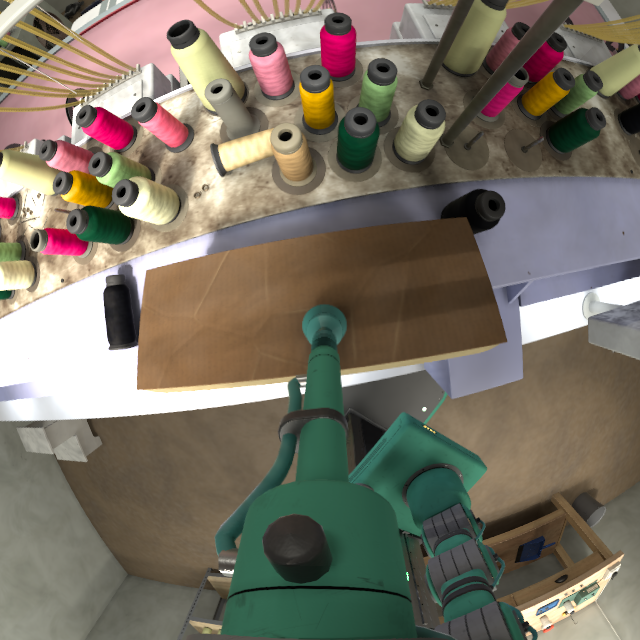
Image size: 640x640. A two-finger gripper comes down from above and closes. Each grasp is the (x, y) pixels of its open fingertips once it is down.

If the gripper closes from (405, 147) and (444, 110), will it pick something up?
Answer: No

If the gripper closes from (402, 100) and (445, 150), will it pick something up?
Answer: Yes

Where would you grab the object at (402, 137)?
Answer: [[394, 99], [452, 153]]

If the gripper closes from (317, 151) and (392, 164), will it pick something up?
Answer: No

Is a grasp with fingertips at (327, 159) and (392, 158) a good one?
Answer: No

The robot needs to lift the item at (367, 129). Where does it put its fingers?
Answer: [[328, 131], [388, 140]]

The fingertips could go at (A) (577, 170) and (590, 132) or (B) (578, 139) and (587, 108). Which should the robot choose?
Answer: B

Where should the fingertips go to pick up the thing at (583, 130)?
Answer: [[570, 103], [596, 146]]

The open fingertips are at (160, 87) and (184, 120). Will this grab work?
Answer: No

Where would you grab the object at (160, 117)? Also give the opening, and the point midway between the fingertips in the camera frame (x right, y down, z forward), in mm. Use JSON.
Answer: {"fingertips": [[134, 136], [174, 98]], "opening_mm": 70, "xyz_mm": [-209, -255, 297]}

